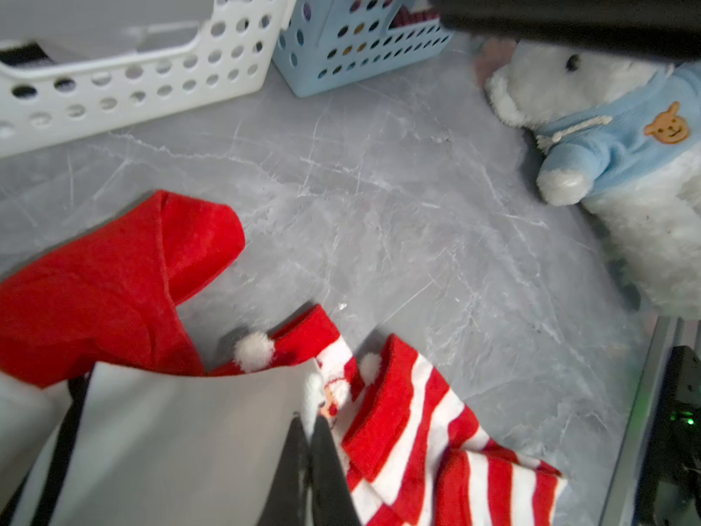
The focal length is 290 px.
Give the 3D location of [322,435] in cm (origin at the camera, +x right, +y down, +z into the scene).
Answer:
(-0.8, 4.4, 7.9)

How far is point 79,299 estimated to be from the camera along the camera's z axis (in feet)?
0.369

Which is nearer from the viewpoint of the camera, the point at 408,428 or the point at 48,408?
the point at 48,408

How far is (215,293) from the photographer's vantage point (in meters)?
0.156

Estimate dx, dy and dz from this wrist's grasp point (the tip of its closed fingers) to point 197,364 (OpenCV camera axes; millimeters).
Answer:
(-62, -5, 39)

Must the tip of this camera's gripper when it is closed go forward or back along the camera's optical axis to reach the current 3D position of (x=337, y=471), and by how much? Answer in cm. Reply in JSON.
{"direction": "back", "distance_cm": 2.4}

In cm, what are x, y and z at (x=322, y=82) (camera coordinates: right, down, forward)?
(-2.3, -13.2, 22.9)

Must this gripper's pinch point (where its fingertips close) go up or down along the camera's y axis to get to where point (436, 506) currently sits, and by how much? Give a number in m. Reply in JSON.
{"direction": "down", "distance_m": 0.071}

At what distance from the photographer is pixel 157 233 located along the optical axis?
13.2 cm

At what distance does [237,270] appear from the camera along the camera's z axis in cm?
16.5

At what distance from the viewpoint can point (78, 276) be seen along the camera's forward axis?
0.115m

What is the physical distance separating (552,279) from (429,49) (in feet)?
0.800

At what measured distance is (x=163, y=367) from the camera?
126mm

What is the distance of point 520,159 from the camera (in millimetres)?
356

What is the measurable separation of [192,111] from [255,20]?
66mm

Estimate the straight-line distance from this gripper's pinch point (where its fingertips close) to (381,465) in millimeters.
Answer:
78

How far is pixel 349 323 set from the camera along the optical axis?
0.190 metres

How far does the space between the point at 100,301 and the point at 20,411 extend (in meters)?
0.044

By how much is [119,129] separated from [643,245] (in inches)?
18.13

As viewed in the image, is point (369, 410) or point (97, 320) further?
point (369, 410)

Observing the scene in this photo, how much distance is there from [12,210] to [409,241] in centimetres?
23.7

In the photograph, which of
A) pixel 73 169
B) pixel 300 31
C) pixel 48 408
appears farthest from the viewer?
pixel 300 31

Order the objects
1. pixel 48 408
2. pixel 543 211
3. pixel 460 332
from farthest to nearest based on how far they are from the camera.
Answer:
1. pixel 543 211
2. pixel 460 332
3. pixel 48 408

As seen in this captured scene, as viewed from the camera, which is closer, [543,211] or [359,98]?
[359,98]

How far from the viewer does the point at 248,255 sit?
0.171m

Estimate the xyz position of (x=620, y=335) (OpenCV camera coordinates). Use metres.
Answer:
(0.267, 0.069, 0.330)

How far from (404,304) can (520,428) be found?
0.122 m
